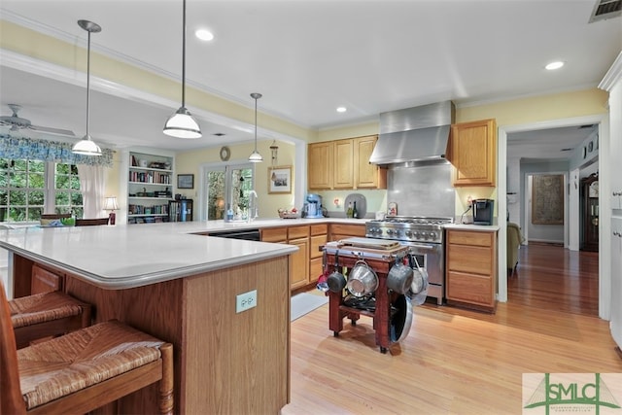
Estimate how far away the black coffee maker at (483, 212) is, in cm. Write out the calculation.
Edge pixels: (483, 199), (483, 224)
Real span: about 29.8 cm
Span in the image = 224 - 199 = 25 px
Focal length: about 300 px
Depth = focal length * real span / span in the image = 300 * 29.8 / 25 = 357.6 cm
